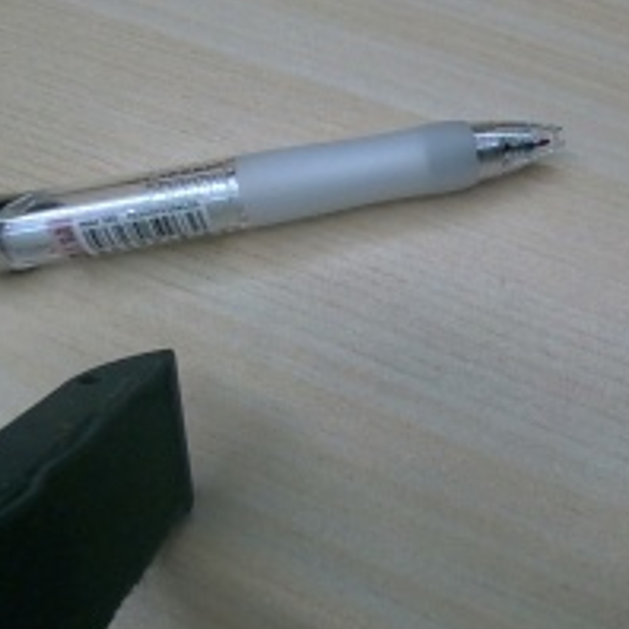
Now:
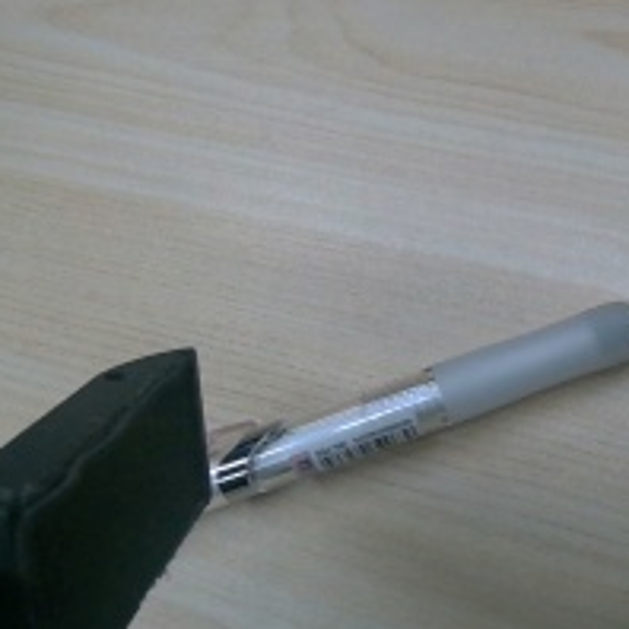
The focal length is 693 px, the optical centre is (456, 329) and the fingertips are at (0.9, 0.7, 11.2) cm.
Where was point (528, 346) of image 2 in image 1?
[348, 152]
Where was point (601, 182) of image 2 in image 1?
[478, 29]
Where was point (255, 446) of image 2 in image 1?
[6, 208]
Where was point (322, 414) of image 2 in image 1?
[97, 188]
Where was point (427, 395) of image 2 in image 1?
[223, 186]
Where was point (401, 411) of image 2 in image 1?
[190, 196]
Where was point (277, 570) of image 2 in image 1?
[13, 358]
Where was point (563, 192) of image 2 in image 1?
[436, 32]
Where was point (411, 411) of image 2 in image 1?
[202, 199]
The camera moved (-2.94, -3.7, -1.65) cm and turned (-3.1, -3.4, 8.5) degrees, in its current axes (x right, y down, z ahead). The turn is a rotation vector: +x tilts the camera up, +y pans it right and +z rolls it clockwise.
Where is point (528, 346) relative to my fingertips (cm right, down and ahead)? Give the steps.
Match in image 1: (348, 152)
Lens distortion: small
Corrected for the turn = (348, 152) rotated by (3.1, 3.4, -8.5) degrees = (361, 128)
Shift in y = 128 - 346 = -218 px
Pixels from centre = 128 - 329 = -201 px
Depth = (focal length * move down - pixels from centre * move ahead) / shift = (693 * (-3.7) - (-201) * (-1.65)) / (-218) = (-2564.1 - 331.65) / (-218) = -2895.75 / (-218) = 13.3 cm
Right of the camera = (x - centre x) * depth / focal length = (528 - 456) * 13.3 / 693 = 1.4 cm
Down from the camera = (y - centre y) * depth / focal length = (346 - 329) * 13.3 / 693 = 0.3 cm
Offset = (right, down, depth) - fingertips = (1.4, 0.3, 13.3) - (0.9, 0.7, 11.2) = (0.5, -0.4, 2.1) cm
Between the fingers? no
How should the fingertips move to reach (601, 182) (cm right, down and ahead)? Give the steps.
Match in image 1: (478, 29)
Lens distortion: small
Corrected for the turn = (478, 29) rotated by (3.1, 3.4, -8.5) degrees = (472, -20)
Shift in y = -20 - 182 = -202 px
Pixels from centre = -20 - 329 = -349 px
Depth = (focal length * move down - pixels from centre * move ahead) / shift = (693 * (-3.7) - (-349) * (-1.65)) / (-202) = (-2564.1 - 575.85) / (-202) = -3139.95 / (-202) = 15.5 cm
Right of the camera = (x - centre x) * depth / focal length = (601 - 456) * 15.5 / 693 = 3.2 cm
Down from the camera = (y - centre y) * depth / focal length = (182 - 329) * 15.5 / 693 = -3.3 cm
Offset = (right, down, depth) - fingertips = (3.2, -3.3, 15.5) - (0.9, 0.7, 11.2) = (2.3, -4.0, 4.3) cm
Between the fingers? no
